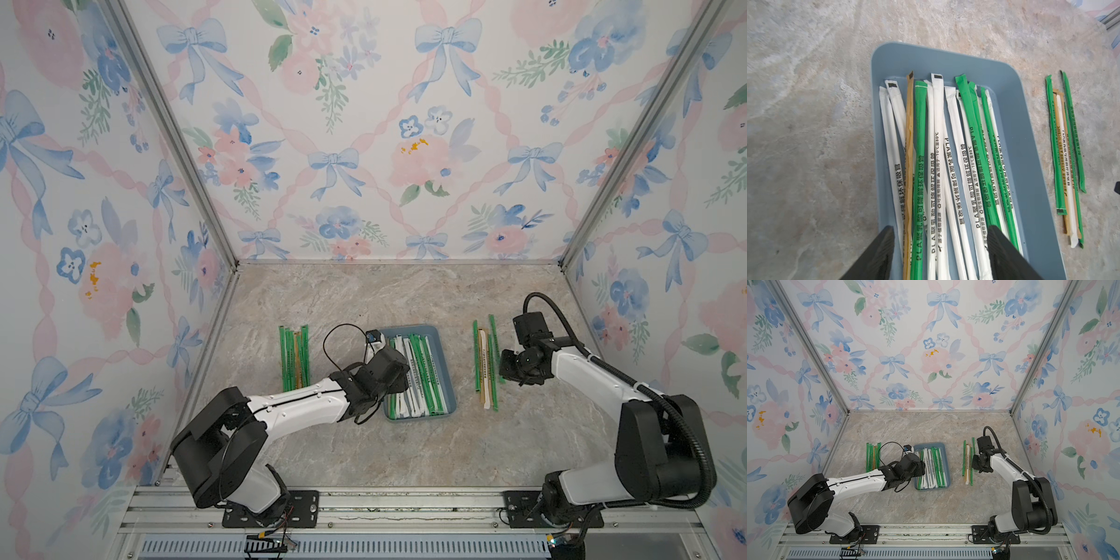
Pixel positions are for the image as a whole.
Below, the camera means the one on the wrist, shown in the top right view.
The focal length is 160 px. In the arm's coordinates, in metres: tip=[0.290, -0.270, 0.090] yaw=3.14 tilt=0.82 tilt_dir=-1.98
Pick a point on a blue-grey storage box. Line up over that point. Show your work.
Blue-grey storage box: pixel (1023, 145)
Going straight down, the gripper lands at: (919, 216)
Gap right in the picture ≈ 0.134 m
Gap up in the picture ≈ 0.072 m
Picture right, in the arm's axes = (cos(yaw), sin(yaw)) = (cos(3.14), sin(3.14)) = (-1.000, 0.002)
Picture up, in the arm's axes = (-sin(yaw), cos(yaw)) = (-0.002, -1.000)
Move = gap right × picture right + gap up × picture up = 0.134 × (-1.000, 0.002) + 0.072 × (-0.002, -1.000) = (-0.134, -0.072) m
Target = tip + move = (0.290, -0.270) + (-0.134, -0.072) = (0.156, -0.342) m
Distance to move = √((-0.134)² + (-0.072)²) = 0.152 m
Already lined up (within 0.02 m)? 0.152 ≥ 0.02, so no
